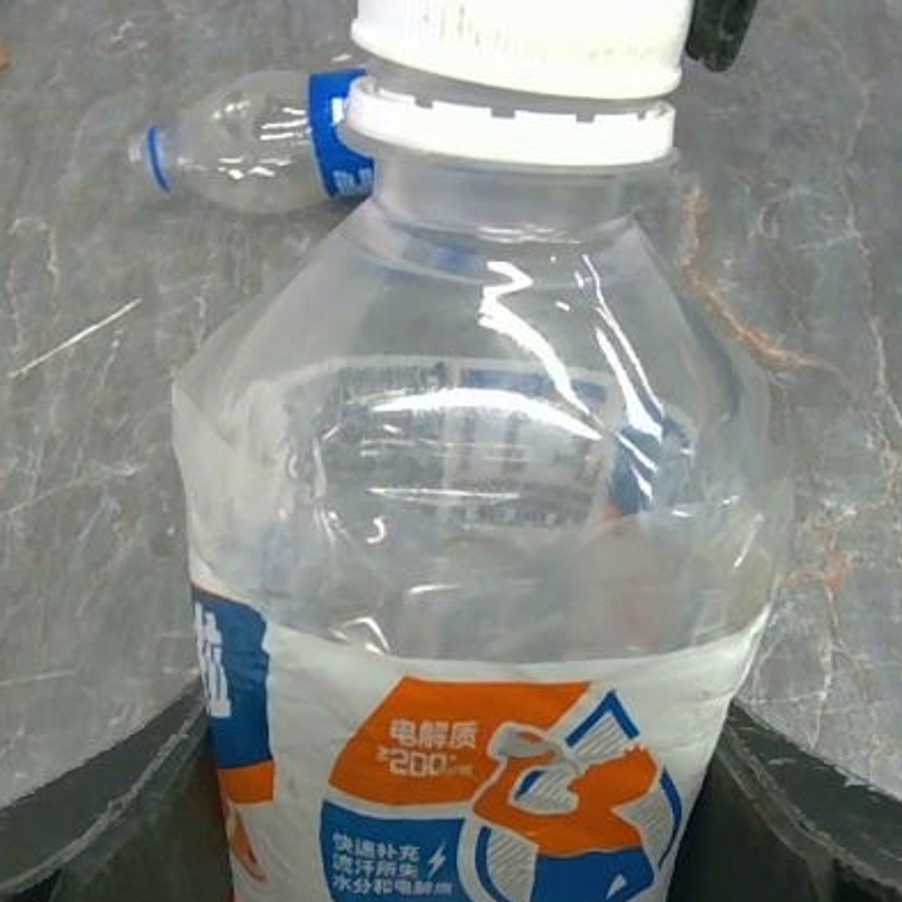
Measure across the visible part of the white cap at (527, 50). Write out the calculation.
True size ≈ 2.6 cm
Edges: (368, 50), (682, 50)
Apparent size = 682 − 368 = 314 px
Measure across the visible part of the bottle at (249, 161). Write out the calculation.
True size ≈ 6.2 cm
Edges: (247, 77), (251, 212)
Apparent size = √((251 − 247)² + (212 − 77)²) = 135 px
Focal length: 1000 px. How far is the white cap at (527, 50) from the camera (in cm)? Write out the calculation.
Depth = focal length × true size / apparent size = 1000 × 2.6 / 314 = 8.3 cm
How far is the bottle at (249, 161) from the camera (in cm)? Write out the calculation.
Depth = focal length × true size / apparent size = 1000 × 6.2 / 135 = 45.9 cm
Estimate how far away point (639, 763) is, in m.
0.097
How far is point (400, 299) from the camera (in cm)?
8.8
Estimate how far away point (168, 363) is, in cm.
45.0
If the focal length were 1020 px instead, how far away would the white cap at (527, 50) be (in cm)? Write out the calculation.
Depth = focal length × true size / apparent size = 1020 × 2.6 / 314 = 8.4 cm
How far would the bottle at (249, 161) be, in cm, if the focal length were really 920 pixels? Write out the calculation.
Depth = focal length × true size / apparent size = 920 × 6.2 / 135 = 42.3 cm
